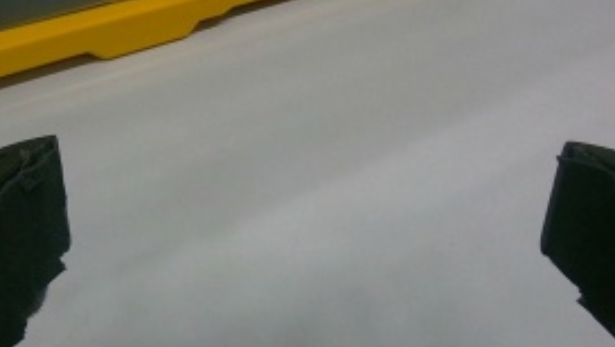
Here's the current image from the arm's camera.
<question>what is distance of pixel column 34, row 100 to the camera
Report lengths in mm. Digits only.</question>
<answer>220</answer>
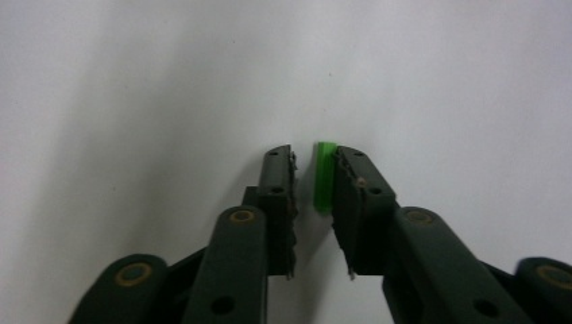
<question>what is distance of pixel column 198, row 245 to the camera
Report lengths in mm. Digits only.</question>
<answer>109</answer>
